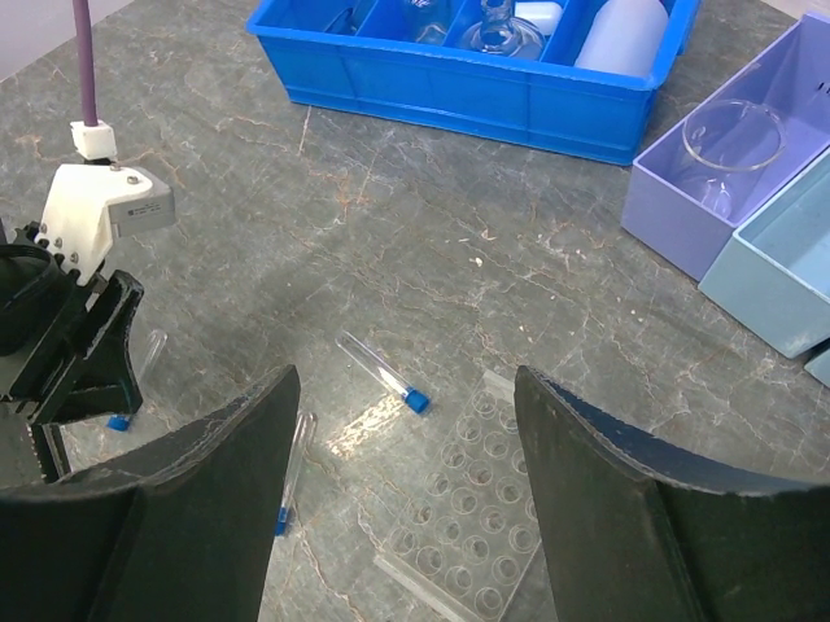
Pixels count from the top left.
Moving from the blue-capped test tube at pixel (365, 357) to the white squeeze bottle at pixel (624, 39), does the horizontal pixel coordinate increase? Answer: Yes.
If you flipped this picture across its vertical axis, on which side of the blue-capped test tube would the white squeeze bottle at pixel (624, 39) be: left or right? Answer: Left.
